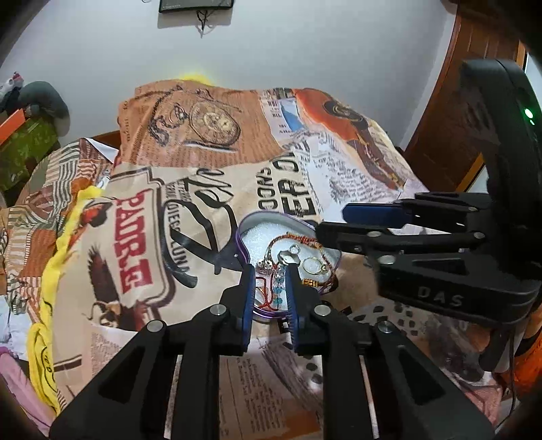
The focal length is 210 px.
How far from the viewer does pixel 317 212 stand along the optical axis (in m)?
0.26

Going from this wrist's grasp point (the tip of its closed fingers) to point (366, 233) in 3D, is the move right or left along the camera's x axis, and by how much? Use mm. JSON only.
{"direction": "right", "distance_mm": 56}

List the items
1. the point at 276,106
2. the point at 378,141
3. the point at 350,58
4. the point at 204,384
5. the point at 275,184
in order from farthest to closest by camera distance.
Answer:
1. the point at 350,58
2. the point at 276,106
3. the point at 378,141
4. the point at 275,184
5. the point at 204,384

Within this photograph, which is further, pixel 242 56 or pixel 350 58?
pixel 350 58

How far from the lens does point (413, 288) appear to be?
0.06m

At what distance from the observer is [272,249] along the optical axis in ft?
0.63

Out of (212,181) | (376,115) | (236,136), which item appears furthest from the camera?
(376,115)

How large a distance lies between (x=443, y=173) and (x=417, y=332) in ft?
6.49

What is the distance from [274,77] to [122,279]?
1362 mm

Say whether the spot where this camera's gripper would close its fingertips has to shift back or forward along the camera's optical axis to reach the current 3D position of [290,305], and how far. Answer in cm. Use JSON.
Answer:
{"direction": "back", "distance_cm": 4.2}

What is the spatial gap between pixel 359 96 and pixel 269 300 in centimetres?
172.5

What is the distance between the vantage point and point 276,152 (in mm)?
443

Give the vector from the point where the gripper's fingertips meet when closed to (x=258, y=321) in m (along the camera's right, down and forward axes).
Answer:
(-0.011, 0.057, 0.037)

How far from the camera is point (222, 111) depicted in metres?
0.46

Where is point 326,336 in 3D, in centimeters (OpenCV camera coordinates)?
(2.0, 4.4, 6.6)

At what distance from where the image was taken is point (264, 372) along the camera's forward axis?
0.13 meters

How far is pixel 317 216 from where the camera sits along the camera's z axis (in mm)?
251

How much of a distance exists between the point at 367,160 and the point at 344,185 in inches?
8.29

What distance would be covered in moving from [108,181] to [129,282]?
26.5cm

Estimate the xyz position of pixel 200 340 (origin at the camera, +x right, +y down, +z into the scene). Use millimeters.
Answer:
(-25, 43, 61)

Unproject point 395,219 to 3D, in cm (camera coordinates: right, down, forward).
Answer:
(9.2, 0.1, 13.5)

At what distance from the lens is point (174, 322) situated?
142 millimetres

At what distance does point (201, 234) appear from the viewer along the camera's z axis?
0.20 meters

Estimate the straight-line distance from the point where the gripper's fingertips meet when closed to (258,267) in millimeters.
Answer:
50

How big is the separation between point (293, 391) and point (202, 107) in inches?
20.64

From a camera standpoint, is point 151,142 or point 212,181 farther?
point 151,142

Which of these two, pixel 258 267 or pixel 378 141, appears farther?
pixel 378 141
